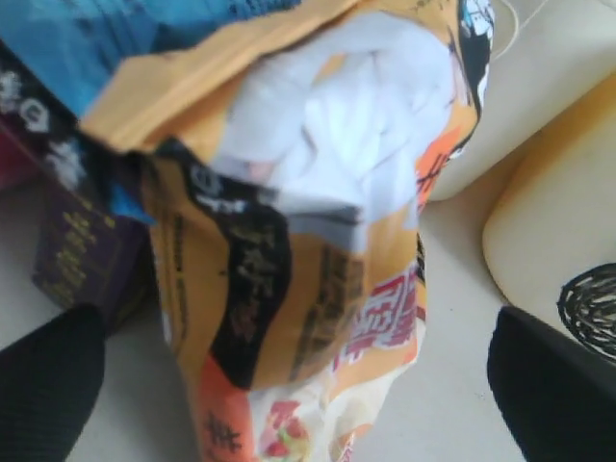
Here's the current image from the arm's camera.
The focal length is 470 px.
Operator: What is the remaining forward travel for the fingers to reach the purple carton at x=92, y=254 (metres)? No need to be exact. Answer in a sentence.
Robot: Projected onto the approach axis, the distance from the fingertips to the purple carton at x=92, y=254 comes to 0.02 metres.
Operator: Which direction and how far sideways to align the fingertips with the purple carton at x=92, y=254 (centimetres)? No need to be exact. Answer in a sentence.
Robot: Taken left-right from the claw, the purple carton at x=92, y=254 is located 6 centimetres left.
